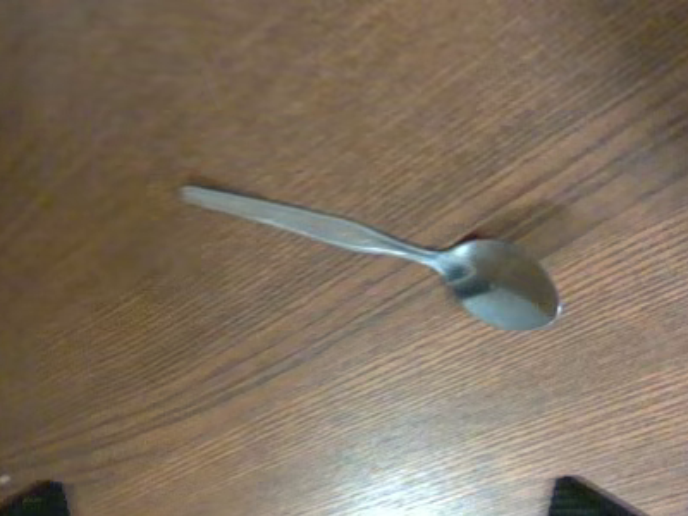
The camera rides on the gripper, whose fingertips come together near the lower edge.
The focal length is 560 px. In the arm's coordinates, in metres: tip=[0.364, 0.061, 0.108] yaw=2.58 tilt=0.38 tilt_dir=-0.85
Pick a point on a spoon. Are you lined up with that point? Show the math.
Spoon: at (501, 282)
Going straight down, the gripper lands at: (430, 300)
Offset right in the image ≈ 0.024 m
Offset up in the image ≈ 0.011 m
Image right, in the arm's axes = (cos(yaw), sin(yaw)) = (cos(2.58), sin(2.58)) = (-0.846, 0.533)
Image up, in the arm's axes = (-sin(yaw), cos(yaw)) = (-0.533, -0.846)
Move = offset right * image right + offset up * image up = 0.024 * (-0.846, 0.533) + 0.011 * (-0.533, -0.846) = (-0.026, 0.003) m
Goal = tip + move = (0.364, 0.061) + (-0.026, 0.003) = (0.338, 0.064) m
Length of the move = sqrt((-0.026)^2 + 0.003^2) = 0.026 m
Lined up (within 0.02 m)? 0.026 >= 0.02, so no
